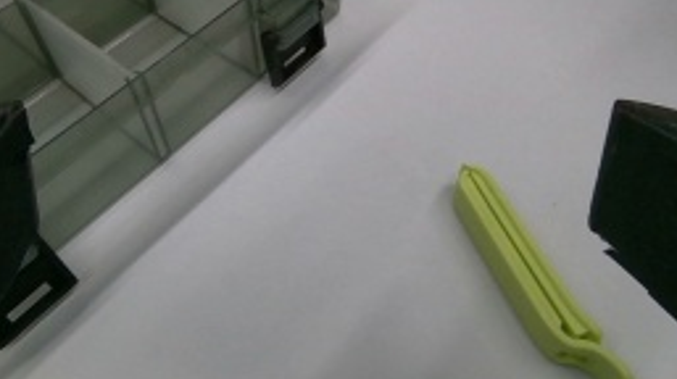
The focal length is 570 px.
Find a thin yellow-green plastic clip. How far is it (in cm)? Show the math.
Location: (562, 330)
Edges: (513, 303), (553, 274)
Size in pixels = √((553 − 513)² + (303 − 274)²) = 49 px
Actual size ≈ 1.3 cm
Distance from the camera = focal length × actual size ÷ size in pixels = 570 × 1.3 ÷ 49 = 15.1 cm
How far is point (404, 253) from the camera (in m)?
0.17
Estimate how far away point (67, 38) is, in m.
0.18
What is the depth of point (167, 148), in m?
0.19
